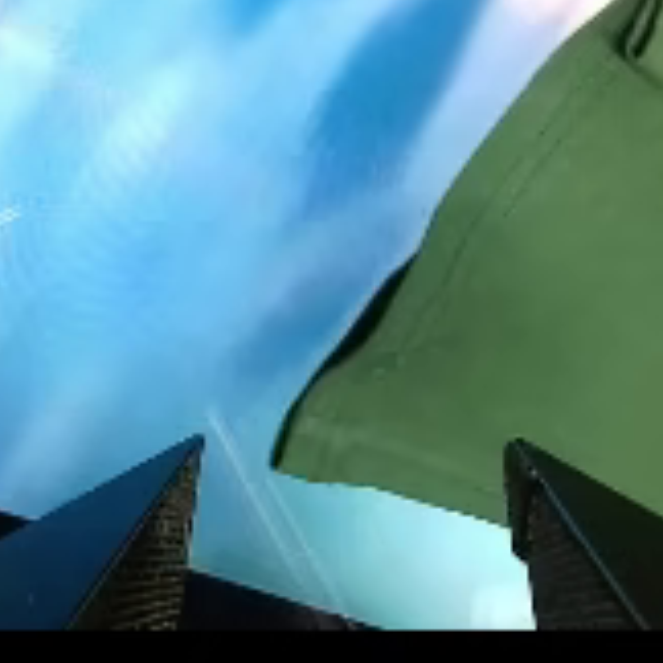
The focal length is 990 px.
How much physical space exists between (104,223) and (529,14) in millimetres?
114

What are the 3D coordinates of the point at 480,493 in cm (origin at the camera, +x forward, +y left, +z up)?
(30.0, -4.5, -4.9)

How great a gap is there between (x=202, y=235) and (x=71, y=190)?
3.2cm

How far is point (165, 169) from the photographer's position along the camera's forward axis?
0.22 meters

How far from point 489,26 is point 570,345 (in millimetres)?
99

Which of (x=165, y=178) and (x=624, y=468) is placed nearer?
(x=165, y=178)

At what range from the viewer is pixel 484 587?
322 mm

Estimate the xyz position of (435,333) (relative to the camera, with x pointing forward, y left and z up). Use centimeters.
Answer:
(26.8, -2.8, -0.1)

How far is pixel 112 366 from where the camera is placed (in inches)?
9.35

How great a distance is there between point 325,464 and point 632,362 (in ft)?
0.33

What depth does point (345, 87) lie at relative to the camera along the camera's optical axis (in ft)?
0.75

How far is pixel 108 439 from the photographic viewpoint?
0.25 metres

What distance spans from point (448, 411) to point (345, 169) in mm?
82

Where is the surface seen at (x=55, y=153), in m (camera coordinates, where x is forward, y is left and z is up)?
(0.209, 0.059, 0.038)

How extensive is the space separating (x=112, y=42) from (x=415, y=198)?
0.277 feet

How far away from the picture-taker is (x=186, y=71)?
213 mm

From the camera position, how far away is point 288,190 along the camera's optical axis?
23.4 centimetres

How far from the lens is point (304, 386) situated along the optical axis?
260 mm

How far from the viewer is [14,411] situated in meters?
0.23

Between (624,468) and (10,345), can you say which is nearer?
(10,345)
